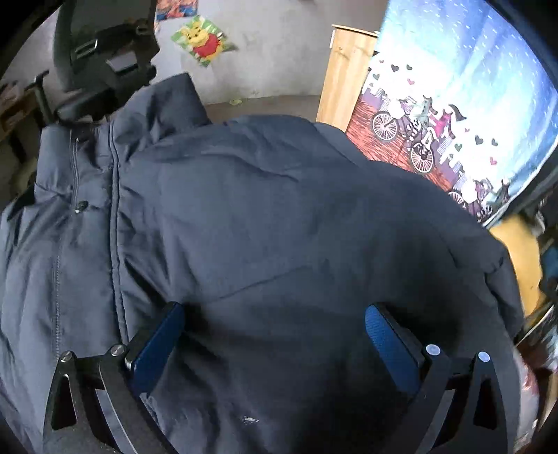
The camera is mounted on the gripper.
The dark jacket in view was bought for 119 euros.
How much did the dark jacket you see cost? 119 euros
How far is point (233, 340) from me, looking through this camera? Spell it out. Eleven centimetres
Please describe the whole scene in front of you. A dark navy jacket is spread out and fills most of the view, with two black gripper fingers with blue pads reaching over it from the bottom. Behind it are a black chair, a piece of wooden furniture and a pale grey surface. At the upper right there is a blue, white and red fabric or panel printed with bicycles and small hearts.
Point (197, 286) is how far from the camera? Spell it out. Thirteen centimetres
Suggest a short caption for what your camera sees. Gripper over a dark jacket
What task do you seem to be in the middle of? Handling or folding a jacket
